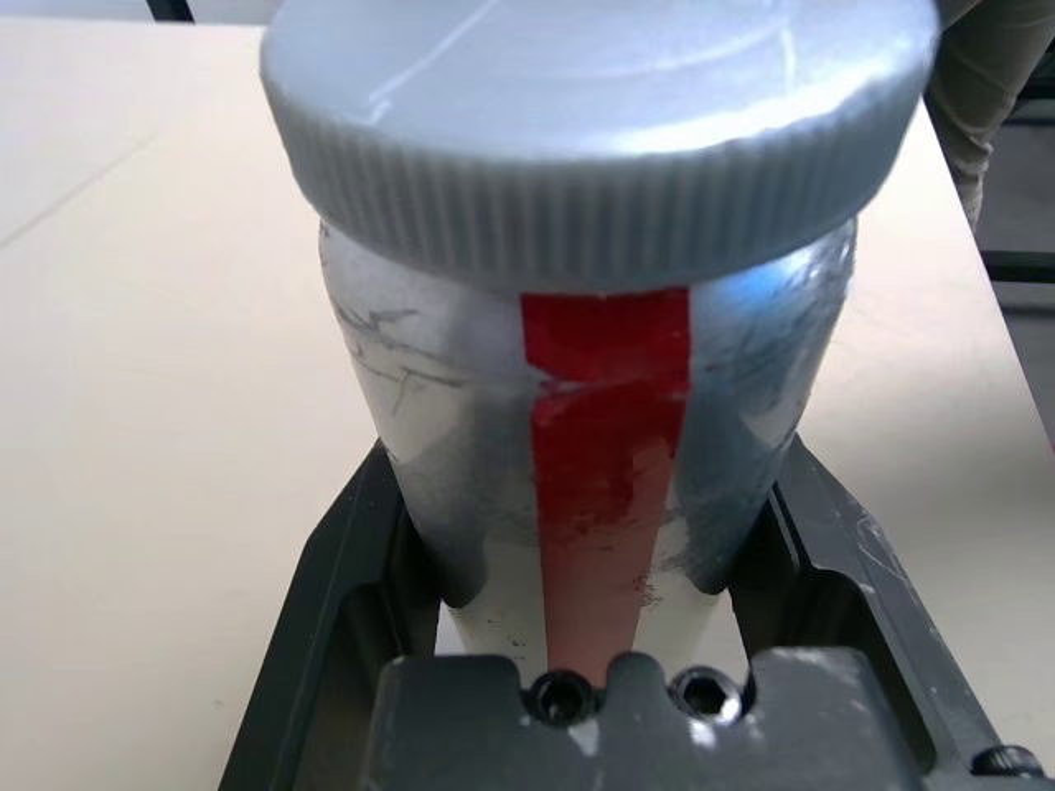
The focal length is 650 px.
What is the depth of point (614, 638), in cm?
8.9
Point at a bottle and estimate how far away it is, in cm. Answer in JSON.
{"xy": [587, 205], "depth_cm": 4.4}
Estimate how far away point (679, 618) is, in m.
0.092
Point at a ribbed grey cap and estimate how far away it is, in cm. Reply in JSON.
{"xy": [500, 144], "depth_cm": 4.4}
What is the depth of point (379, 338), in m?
0.061
